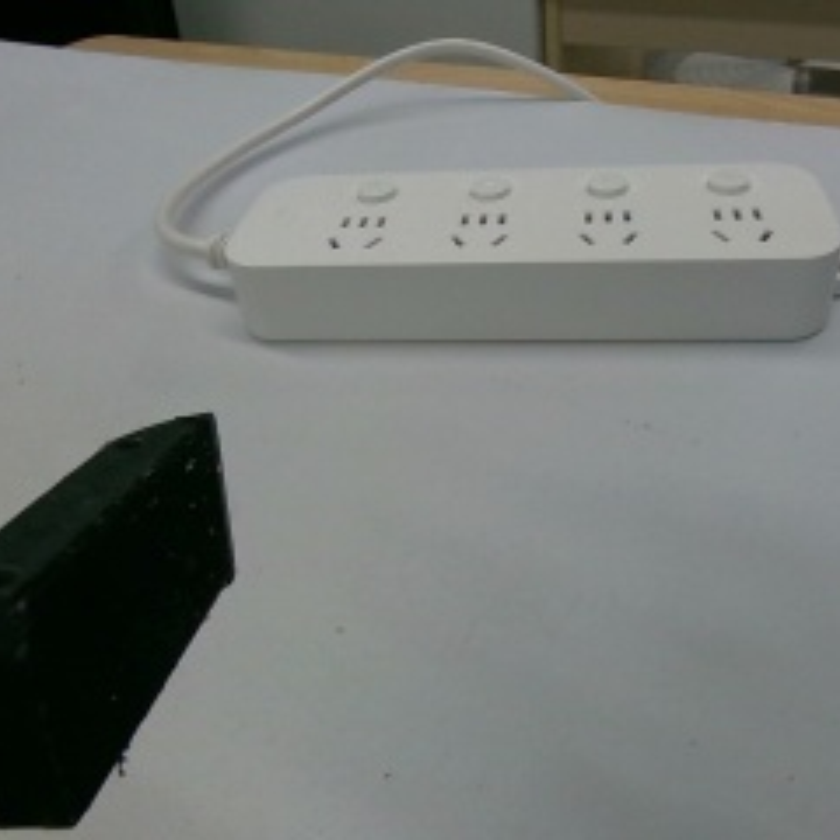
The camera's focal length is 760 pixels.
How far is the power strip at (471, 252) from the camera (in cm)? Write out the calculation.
Physical size ~ 19.9 cm
Edge pixels: (225, 252), (838, 252)
Size in the image = 838 - 225 = 613 px
Depth = focal length * physical size / size in the image = 760 * 19.9 / 613 = 24.7 cm
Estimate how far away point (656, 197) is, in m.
0.264
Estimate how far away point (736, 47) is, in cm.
138.5
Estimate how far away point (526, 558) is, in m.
0.190
